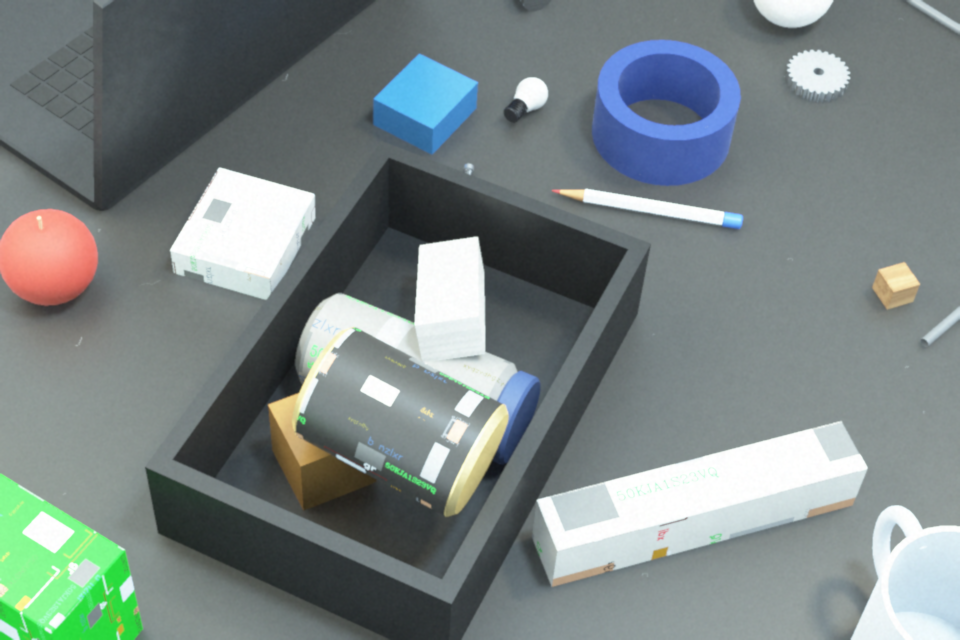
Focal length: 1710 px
[request] For my depth test, please say which of the block located at (x=425, y=103) and point (x=439, y=398) is the farther object.
A. point (x=439, y=398) B. the block located at (x=425, y=103)
[reply] B. the block located at (x=425, y=103)
[request] Please tell me the depth of the can located at (x=399, y=420) as seen from the camera.
A. 1842 mm B. 3478 mm C. 975 mm D. 517 mm
[reply] C. 975 mm
[request] depth of the box located at (x=696, y=503)
A. 1038 mm B. 2941 mm C. 1747 mm
[reply] A. 1038 mm
[request] Camera distance of point (x=302, y=447)?
A. 1739 mm B. 621 mm C. 1040 mm
[reply] C. 1040 mm
[request] Less than 600 mm from the camera: is that where point (x=41, y=513) is?
A. Yes B. No
[reply] B. No
[request] Depth reading at point (x=86, y=101)?
A. 1872 mm B. 863 mm C. 1271 mm D. 2756 mm
[reply] C. 1271 mm
[request] If you measured from the camera, how much farther would point (x=925, y=143) be than point (x=730, y=471)?
A. 543 mm B. 367 mm C. 248 mm
[reply] C. 248 mm
[request] What is the distance between point (x=385, y=214) and the can located at (x=399, y=420), measured point to point?
A. 1274 mm B. 580 mm C. 264 mm
[reply] C. 264 mm
